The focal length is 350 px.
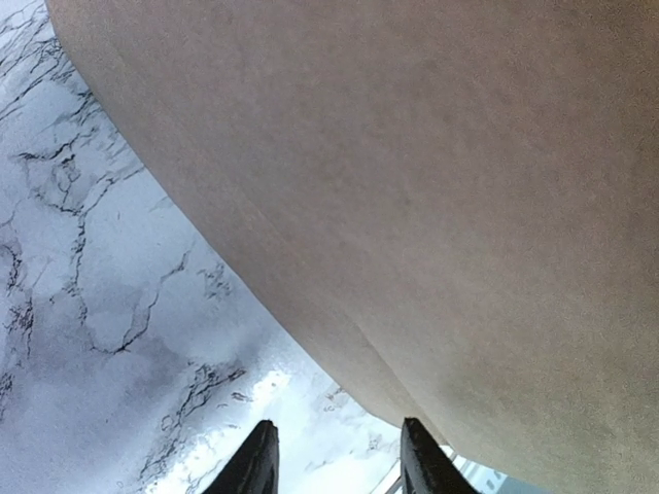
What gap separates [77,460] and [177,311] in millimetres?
86

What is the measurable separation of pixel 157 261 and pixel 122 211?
0.089 ft

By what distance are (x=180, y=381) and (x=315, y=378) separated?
6.4 centimetres

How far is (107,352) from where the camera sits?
0.120m

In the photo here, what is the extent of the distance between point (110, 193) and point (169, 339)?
68mm

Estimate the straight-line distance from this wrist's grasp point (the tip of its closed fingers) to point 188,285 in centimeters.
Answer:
8.9

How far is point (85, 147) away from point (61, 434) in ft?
0.415

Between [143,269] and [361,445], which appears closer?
[143,269]

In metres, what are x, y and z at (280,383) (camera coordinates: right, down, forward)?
(-0.026, 0.061, 0.154)

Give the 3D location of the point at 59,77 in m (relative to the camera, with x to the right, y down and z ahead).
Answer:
(-0.133, -0.084, 0.115)

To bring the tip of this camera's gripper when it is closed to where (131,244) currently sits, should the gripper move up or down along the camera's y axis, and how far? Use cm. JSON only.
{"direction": "up", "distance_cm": 5.7}

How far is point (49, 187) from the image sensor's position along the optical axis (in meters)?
0.113

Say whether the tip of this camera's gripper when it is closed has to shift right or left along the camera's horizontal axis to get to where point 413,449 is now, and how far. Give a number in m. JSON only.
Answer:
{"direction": "right", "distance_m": 0.018}

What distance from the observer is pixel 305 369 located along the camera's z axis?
16.1cm

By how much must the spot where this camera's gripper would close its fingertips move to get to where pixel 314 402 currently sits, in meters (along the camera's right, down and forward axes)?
(-0.011, 0.020, 0.068)

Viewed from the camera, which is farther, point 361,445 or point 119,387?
point 361,445

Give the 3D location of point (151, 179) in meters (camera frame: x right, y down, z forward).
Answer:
(-0.081, -0.033, 0.137)

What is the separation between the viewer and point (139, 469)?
117mm

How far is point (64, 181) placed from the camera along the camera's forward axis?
117 mm

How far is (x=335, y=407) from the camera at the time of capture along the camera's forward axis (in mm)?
165

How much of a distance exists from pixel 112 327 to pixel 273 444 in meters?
0.086

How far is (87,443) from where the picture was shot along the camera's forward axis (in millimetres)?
108

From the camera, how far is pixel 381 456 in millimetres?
175

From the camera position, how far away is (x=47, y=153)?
11.3 centimetres

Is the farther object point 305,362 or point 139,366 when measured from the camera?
point 305,362
